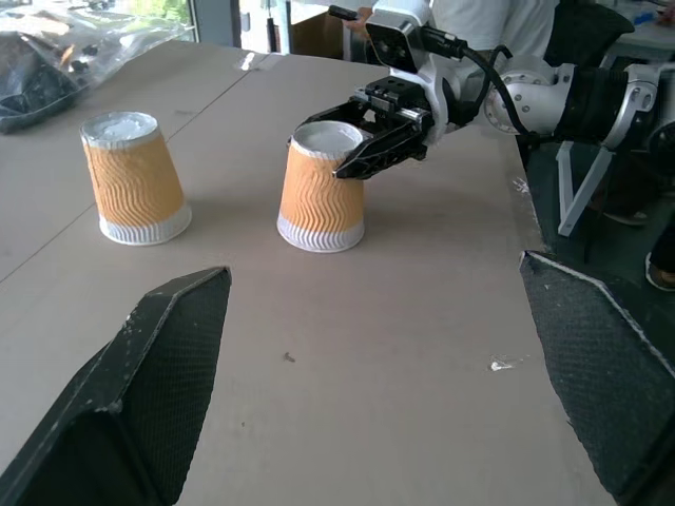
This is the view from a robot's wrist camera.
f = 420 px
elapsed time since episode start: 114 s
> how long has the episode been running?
It's been running for 114 s.
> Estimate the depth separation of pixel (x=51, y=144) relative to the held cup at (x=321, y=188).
13.4 cm
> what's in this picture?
A wrist or gripper camera view of a grey-brown table with two upside-down ripple-sleeved paper cups, a robot arm with its black gripper at one of them, and a clear plastic bag off to the side.
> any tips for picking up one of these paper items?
Grip it gently around the sleeve so the paper doesn't get crushed.
